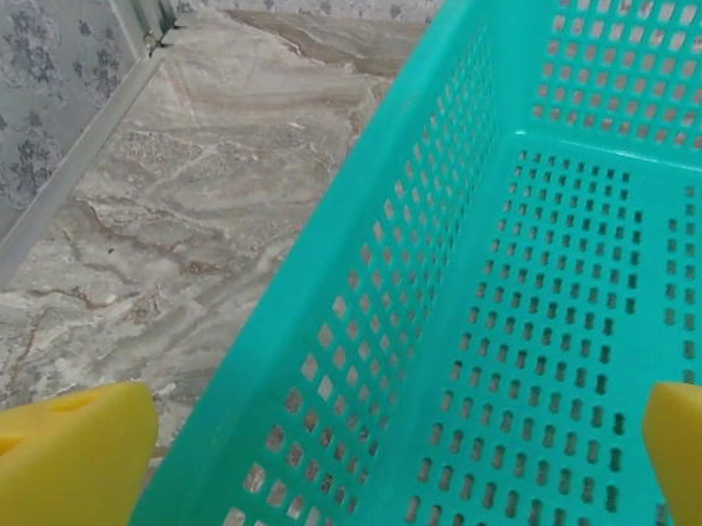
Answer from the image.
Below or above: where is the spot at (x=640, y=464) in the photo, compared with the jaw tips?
below

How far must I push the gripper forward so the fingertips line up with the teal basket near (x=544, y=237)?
around 0.174 m

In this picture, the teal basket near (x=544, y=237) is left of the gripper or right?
right

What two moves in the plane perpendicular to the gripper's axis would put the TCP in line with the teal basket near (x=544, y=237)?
0.081 m right, 0.050 m down

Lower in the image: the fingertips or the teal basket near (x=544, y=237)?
the fingertips

